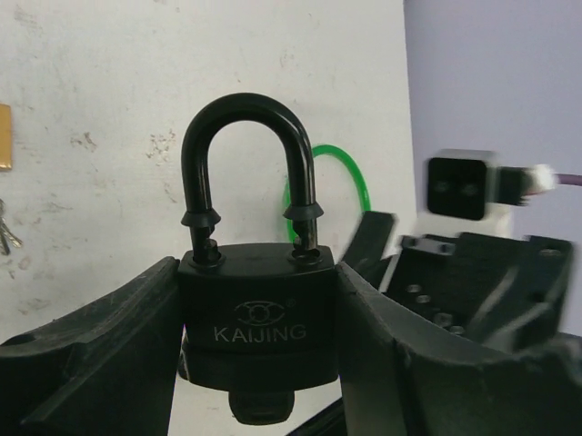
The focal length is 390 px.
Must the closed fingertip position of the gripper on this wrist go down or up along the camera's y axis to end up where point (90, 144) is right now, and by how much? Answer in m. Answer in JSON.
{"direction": "up", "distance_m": 0.079}

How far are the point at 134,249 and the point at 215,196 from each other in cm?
10.3

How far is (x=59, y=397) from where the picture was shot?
0.190 ft

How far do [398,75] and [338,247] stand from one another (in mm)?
347

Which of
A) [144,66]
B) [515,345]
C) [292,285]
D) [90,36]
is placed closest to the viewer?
[292,285]

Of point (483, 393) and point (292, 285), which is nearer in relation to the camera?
point (483, 393)

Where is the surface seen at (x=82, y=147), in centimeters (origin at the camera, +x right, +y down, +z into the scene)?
(-17.0, -5.7, 31.1)

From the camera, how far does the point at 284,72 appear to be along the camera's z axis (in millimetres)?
490

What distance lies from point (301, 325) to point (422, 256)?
0.490 ft

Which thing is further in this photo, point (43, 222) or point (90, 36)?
point (90, 36)

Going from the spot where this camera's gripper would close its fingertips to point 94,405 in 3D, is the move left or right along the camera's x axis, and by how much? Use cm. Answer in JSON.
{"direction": "left", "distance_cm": 2.3}

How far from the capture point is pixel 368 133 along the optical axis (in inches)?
24.88

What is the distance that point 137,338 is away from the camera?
3.54 inches

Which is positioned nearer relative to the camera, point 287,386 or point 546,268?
point 287,386

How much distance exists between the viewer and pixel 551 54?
2.060ft

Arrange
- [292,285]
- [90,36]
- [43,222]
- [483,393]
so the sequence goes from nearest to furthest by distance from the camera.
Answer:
1. [483,393]
2. [292,285]
3. [43,222]
4. [90,36]

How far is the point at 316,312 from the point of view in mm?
127

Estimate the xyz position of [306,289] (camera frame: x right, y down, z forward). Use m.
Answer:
(0.005, 0.022, 0.123)

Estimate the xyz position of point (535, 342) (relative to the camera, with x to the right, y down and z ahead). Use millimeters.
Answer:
(118, 61, 194)

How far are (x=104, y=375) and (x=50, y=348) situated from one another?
0.01m

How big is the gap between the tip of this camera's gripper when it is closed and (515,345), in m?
0.13

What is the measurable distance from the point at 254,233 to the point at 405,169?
38.1cm

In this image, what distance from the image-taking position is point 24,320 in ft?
0.91

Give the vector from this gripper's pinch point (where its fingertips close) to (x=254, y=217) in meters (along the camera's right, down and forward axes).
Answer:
(-0.030, -0.019, 0.300)

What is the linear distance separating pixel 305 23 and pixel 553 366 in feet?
1.83

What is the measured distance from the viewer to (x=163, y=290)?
0.11 m

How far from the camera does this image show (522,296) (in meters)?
0.19
